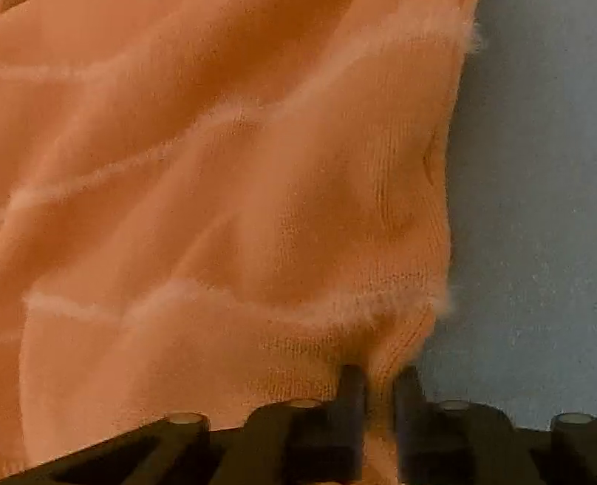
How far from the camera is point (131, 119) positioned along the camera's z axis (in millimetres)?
205

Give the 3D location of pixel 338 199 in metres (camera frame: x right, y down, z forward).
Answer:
(0.011, -0.011, 0.147)

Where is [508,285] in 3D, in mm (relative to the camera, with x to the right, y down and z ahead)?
(54, 11, 137)

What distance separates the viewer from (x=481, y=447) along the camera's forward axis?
0.079m

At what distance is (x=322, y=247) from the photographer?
0.146 metres

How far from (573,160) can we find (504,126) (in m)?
0.024

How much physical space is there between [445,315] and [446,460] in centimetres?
6.0

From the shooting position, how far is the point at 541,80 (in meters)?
0.146

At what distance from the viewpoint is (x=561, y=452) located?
0.241 ft

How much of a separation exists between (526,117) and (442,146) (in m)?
0.026

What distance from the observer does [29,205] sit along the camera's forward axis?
0.243 m

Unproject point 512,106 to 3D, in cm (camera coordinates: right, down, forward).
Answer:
(6.1, -4.0, 15.0)

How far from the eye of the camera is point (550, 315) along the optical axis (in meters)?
0.128

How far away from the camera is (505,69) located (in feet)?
0.505

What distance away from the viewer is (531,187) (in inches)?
5.51

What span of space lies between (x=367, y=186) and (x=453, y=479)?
0.079 metres

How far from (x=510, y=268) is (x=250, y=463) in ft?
0.301
